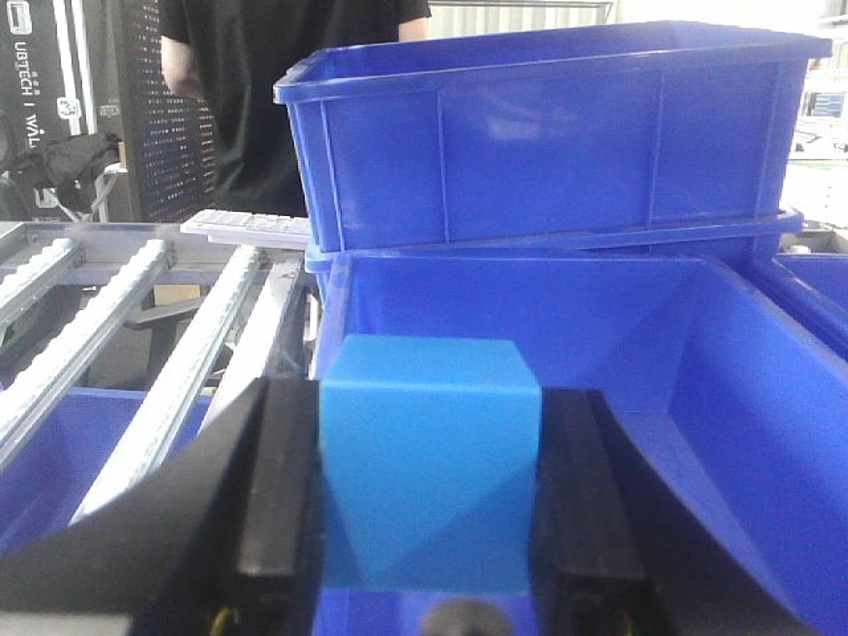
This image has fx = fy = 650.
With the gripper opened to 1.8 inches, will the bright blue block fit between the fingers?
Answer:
Yes
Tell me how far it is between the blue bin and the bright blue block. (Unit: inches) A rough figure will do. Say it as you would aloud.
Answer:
Twenty-two inches
